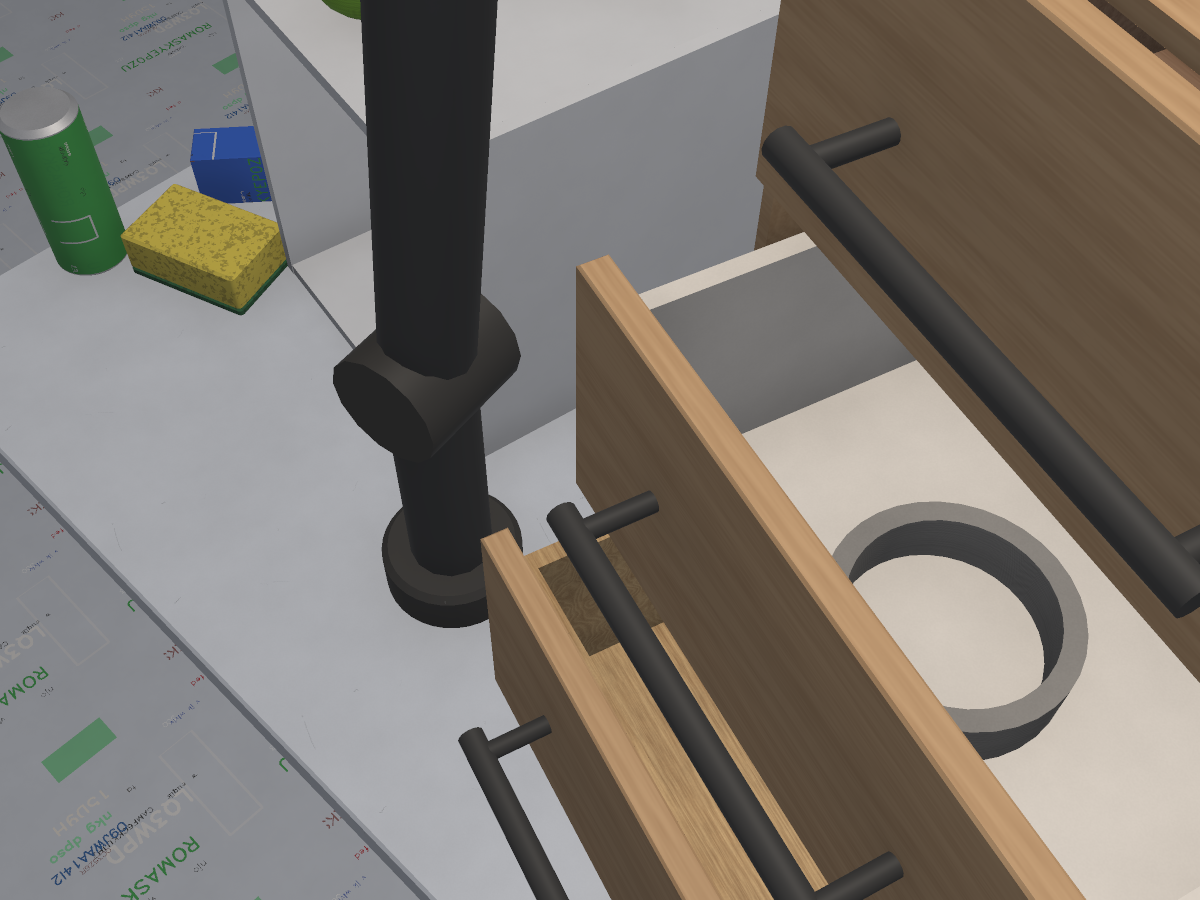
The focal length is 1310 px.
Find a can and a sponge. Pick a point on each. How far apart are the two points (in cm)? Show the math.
Can: pixel (63, 179), depth ≈ 88.6 cm
Sponge: pixel (206, 249), depth ≈ 92.6 cm
Difference across the image ≈ 9.4 cm
Depth difference = 92.6 − 88.6 = 4.0 cm
Distance = √(difference across the image² + depth difference²) = √(9.4² + 4.0²) = 10.2 cm
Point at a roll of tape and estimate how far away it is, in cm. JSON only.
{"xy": [1014, 571], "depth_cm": 48.5}
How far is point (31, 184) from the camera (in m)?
0.889
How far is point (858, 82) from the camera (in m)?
0.361
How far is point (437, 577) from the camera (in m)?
0.771
